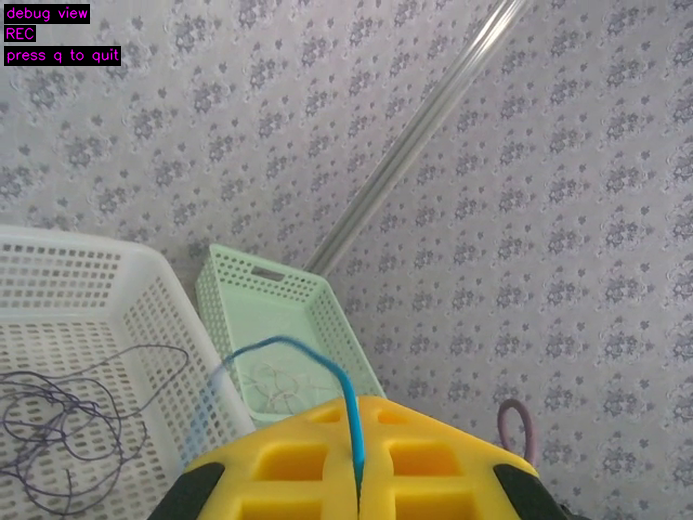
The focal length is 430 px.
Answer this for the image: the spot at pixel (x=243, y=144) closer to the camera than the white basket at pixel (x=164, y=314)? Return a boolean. false
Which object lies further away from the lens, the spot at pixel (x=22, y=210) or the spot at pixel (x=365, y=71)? the spot at pixel (x=365, y=71)
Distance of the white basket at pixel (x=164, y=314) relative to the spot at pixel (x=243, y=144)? approximately 299mm
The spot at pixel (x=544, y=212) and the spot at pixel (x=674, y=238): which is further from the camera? the spot at pixel (x=544, y=212)
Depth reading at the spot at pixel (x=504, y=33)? approximately 794mm
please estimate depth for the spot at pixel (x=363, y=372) approximately 705mm
